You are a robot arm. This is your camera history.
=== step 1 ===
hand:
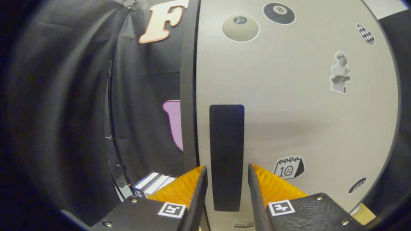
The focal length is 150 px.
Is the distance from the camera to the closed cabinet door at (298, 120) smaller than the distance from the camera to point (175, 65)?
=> yes
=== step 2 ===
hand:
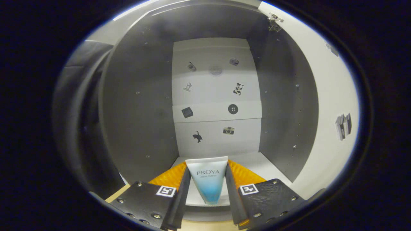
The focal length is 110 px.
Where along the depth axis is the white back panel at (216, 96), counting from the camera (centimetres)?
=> 12.0
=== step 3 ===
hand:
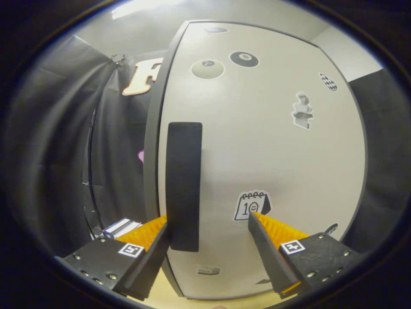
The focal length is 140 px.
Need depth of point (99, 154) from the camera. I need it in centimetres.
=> 56.6
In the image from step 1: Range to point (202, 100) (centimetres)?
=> 15.2
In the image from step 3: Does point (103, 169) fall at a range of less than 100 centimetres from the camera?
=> yes
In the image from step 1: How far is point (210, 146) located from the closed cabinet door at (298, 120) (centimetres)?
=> 9.9
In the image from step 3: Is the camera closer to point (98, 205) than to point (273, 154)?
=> no
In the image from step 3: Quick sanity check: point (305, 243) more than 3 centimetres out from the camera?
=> yes
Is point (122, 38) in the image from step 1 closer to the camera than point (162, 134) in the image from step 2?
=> no
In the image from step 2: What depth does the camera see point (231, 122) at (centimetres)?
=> 12.2
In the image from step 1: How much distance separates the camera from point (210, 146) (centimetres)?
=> 15.1
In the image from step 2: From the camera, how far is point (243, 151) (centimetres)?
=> 12.4
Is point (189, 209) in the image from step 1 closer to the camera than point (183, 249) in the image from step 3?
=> yes
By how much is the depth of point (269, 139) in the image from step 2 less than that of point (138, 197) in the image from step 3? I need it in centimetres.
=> 46.6
